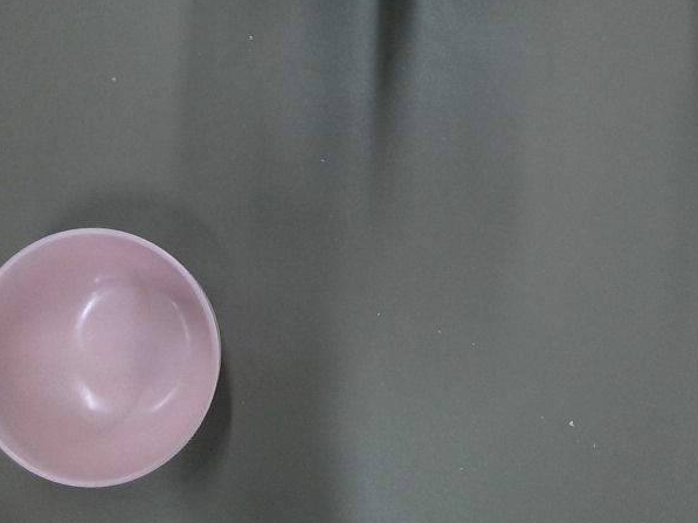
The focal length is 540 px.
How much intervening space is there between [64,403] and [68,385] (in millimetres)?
11

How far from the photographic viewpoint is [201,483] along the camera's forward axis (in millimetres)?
334

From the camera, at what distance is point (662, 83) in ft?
1.110

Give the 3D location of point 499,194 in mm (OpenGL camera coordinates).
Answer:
(95, 42, -338)

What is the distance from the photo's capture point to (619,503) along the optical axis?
0.327 m

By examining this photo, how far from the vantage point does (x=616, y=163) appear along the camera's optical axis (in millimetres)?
337

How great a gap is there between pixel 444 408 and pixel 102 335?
0.217 meters

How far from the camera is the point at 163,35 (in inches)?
13.68

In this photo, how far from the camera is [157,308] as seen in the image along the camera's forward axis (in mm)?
340

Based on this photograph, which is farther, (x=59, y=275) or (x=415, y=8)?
(x=415, y=8)

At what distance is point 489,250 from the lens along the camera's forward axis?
1.104 ft

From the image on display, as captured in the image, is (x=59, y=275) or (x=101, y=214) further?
(x=101, y=214)

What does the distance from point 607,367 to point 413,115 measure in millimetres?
198

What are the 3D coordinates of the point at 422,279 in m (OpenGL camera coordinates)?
(0.046, -0.011, -0.337)

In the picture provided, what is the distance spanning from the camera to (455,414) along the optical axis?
0.332 metres

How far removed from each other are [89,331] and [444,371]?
222 mm

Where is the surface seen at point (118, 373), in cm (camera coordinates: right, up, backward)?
(-14.2, -6.9, -33.6)

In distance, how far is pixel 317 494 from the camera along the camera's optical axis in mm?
332

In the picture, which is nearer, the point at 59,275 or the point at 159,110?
the point at 59,275

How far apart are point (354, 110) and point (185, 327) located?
0.172 metres

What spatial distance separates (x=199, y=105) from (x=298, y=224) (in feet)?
0.322
